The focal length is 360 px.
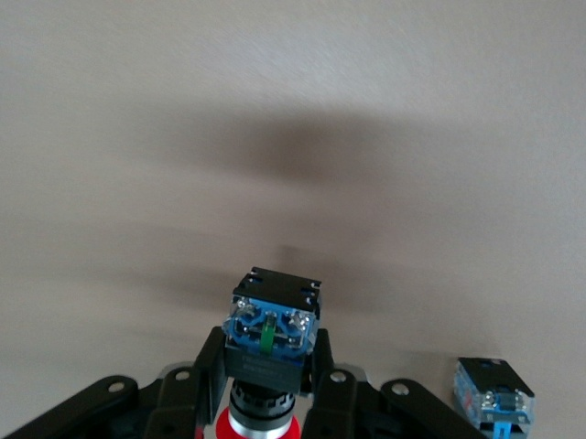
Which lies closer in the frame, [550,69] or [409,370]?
[550,69]

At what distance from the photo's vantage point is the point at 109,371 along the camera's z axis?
0.814ft

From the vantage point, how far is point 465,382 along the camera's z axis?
0.700ft

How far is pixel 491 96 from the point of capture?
0.176 meters

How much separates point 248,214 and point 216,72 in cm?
7.7

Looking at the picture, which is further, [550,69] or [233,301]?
[550,69]

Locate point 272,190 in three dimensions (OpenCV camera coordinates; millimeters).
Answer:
(-13, -17, 199)

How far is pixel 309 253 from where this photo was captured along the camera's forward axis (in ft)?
0.687

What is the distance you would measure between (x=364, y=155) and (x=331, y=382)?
0.119 metres

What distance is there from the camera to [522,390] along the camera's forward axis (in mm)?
198

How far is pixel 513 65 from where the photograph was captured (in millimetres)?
171

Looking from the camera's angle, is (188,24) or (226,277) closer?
(188,24)

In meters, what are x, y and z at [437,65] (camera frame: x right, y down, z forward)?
(0.070, -0.077, 0.174)

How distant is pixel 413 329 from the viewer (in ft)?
0.723

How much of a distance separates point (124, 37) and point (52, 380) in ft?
0.785

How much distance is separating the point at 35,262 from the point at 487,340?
0.953 feet

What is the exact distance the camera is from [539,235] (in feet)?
0.644
